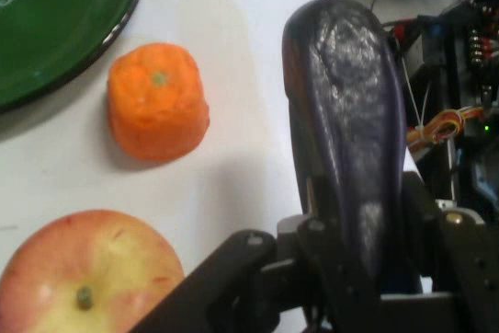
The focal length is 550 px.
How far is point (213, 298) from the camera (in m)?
0.113
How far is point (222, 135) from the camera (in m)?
0.338
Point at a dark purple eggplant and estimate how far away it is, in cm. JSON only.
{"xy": [350, 131], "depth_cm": 17.4}
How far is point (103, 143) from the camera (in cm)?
32.6
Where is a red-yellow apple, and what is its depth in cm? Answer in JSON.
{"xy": [86, 272], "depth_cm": 23.3}
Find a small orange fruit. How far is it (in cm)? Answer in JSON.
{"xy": [157, 101], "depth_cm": 28.9}
